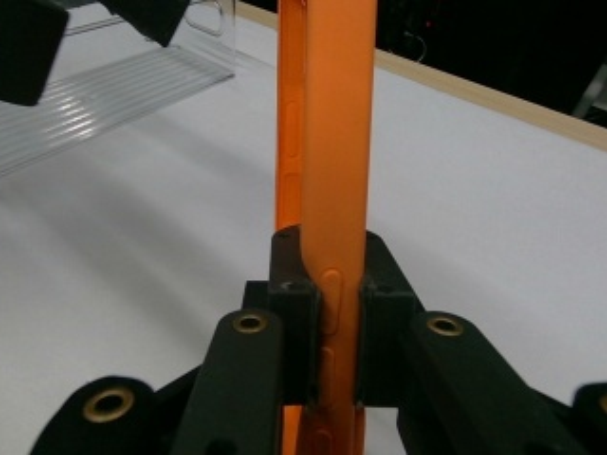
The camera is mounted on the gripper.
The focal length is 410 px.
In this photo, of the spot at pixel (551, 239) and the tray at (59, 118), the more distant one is the tray at (59, 118).
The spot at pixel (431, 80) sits 460 mm from the camera.
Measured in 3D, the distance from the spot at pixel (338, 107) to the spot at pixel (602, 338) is 210 mm.
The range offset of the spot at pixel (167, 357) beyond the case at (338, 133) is 106 mm.
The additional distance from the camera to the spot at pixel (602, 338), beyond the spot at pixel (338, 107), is 137 mm.
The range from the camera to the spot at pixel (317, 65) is 70 mm.
